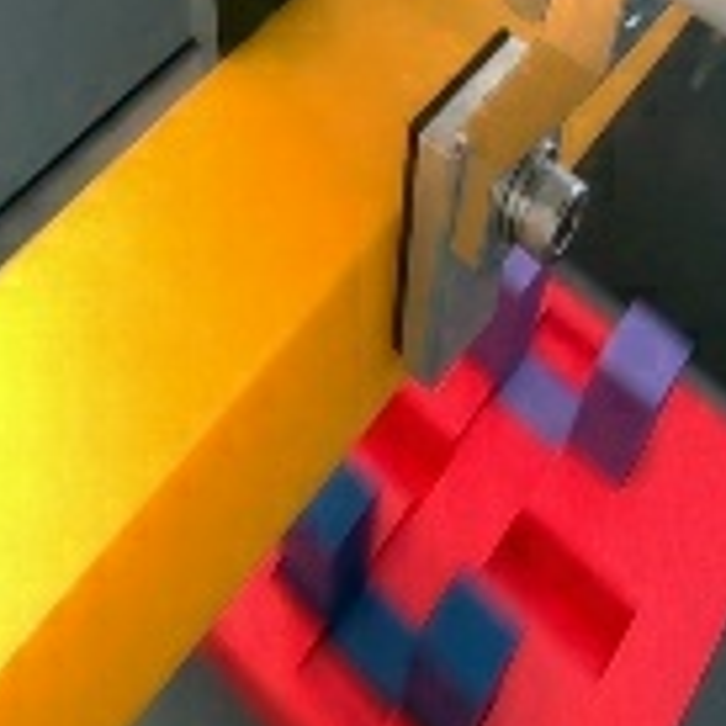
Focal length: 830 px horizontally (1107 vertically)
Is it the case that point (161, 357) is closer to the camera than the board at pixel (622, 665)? yep
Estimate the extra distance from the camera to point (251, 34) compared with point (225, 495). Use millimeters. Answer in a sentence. In this image, point (251, 34) is behind point (225, 495) by roughly 29 mm.
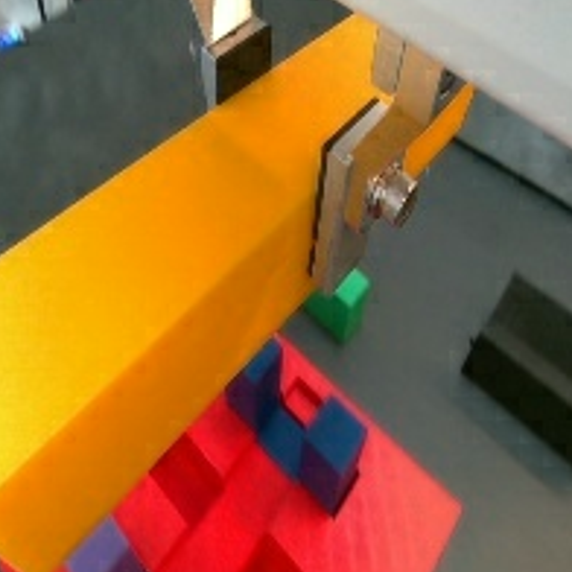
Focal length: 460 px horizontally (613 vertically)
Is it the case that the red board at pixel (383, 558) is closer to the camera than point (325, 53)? nope
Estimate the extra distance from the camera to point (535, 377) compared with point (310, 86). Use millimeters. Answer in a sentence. In this image, point (535, 377) is behind point (310, 86) by roughly 220 mm.
